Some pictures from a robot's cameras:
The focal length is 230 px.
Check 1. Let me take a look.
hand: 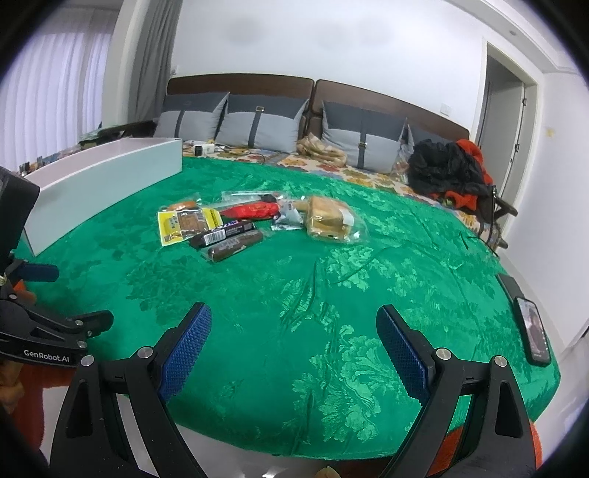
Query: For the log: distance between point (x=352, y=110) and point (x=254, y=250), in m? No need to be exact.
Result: As the crow flies, point (x=352, y=110) to point (x=254, y=250) is 1.4 m.
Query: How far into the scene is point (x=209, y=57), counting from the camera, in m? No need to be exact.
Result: Point (x=209, y=57) sits 1.3 m from the camera.
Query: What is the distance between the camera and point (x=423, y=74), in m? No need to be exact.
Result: The distance between the camera and point (x=423, y=74) comes out to 1.2 m.
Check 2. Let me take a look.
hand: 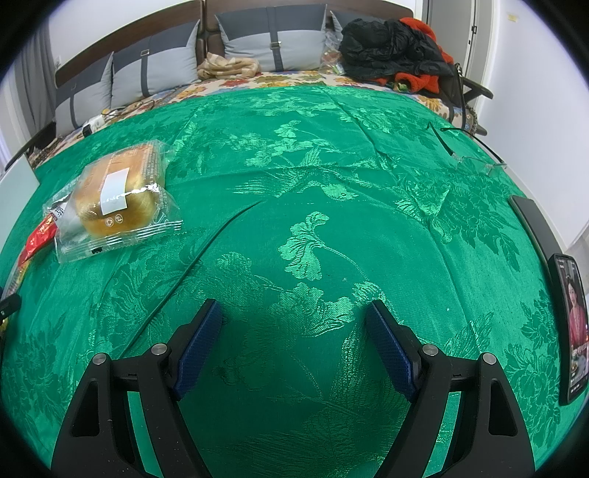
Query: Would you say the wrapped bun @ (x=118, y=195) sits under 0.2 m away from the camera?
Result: Yes.
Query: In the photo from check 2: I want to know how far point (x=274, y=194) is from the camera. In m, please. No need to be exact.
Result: The distance between the lens and point (x=274, y=194) is 0.2 m.
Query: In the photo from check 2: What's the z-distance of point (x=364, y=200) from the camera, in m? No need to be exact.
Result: The distance between the camera and point (x=364, y=200) comes out to 0.2 m.
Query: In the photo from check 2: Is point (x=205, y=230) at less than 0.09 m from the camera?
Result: No.
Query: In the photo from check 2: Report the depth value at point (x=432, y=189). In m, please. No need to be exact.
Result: The estimated depth of point (x=432, y=189) from the camera is 0.2 m.
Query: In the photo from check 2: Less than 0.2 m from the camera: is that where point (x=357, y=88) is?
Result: No.
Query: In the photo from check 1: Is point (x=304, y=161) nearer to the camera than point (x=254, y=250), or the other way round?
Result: Of point (x=254, y=250) and point (x=304, y=161), the one in front from the camera's view is point (x=254, y=250).
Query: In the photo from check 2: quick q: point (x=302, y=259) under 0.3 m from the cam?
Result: Yes.
